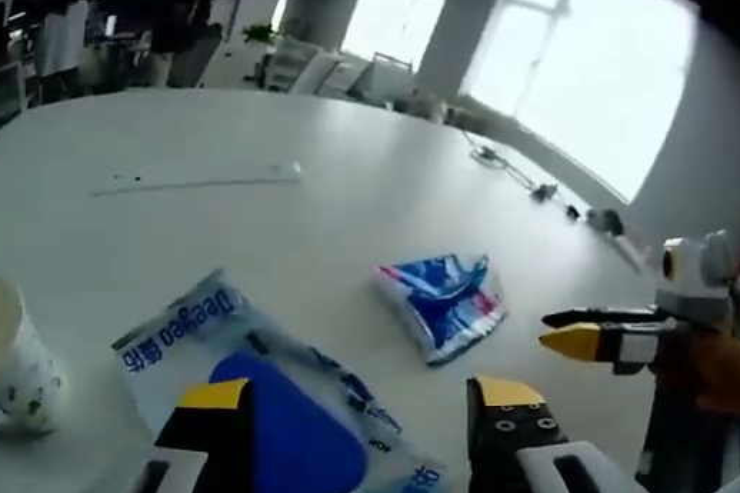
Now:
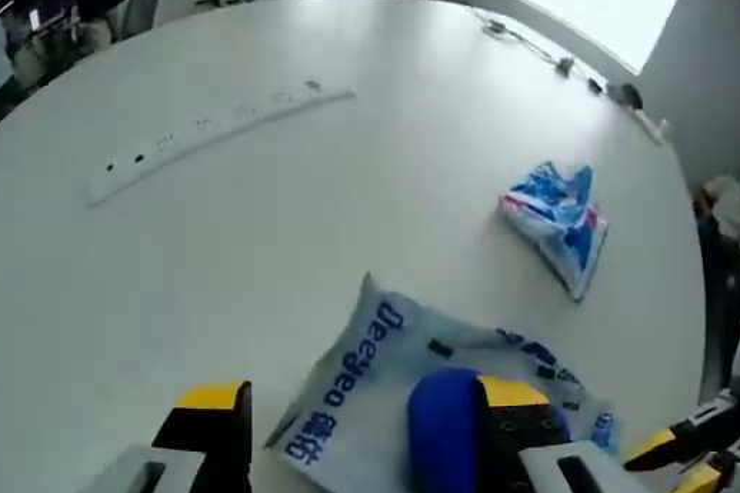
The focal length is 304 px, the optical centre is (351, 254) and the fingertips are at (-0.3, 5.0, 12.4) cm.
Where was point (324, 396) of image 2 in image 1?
[159, 331]
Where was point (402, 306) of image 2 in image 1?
[235, 299]
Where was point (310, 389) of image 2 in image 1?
[155, 323]
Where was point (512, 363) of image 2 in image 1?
[323, 383]
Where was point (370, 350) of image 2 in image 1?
[201, 317]
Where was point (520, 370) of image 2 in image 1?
[332, 392]
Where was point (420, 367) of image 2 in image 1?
[234, 349]
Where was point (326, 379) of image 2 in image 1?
[165, 319]
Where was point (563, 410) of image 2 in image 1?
[368, 446]
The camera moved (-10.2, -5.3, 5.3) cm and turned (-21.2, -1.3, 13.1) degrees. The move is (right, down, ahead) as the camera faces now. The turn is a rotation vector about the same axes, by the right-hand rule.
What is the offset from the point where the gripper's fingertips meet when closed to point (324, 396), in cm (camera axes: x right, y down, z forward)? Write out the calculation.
In image 1: (159, 331)
Lens distortion: too large to triangulate
Depth ≈ 13.0 cm
Right of the camera ≈ -1.3 cm
Down from the camera ≈ 6.6 cm
Offset = (right, down, depth) − fingertips = (-1.3, 6.6, 13.0) − (-0.3, 5.0, 12.4) = (-1.0, 1.6, 0.6) cm
Is that point where the fingertips would close? maybe
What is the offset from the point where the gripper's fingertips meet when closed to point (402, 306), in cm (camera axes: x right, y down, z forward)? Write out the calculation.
In image 1: (235, 299)
Lens distortion: small
With the camera's turn undone = (235, 299) rotated by (21.2, 1.3, -13.1) degrees = (243, 211)
Parallax in x = 243 − 402 = -159 px
Pixels from centre = 243 − 351 = -108 px
Depth = (focal length × move right − pixels from centre × move ahead) ÷ parallax = (304 × (-10.2) − (-108) × 5.3) ÷ (-159) = (-3100.8 − (-572.4)) ÷ (-159) = -2528.4 ÷ (-159) = 15.9 cm
Right of the camera = (x − centre x) × depth ÷ focal length = (402 − 351) × 15.9 ÷ 304 = 2.7 cm
Down from the camera = (y − centre y) × depth ÷ focal length = (306 − 254) × 15.9 ÷ 304 = 2.7 cm
Offset = (right, down, depth) − fingertips = (2.7, 2.7, 15.9) − (-0.3, 5.0, 12.4) = (3.0, -2.3, 3.5) cm
Is that point where the fingertips would close? no
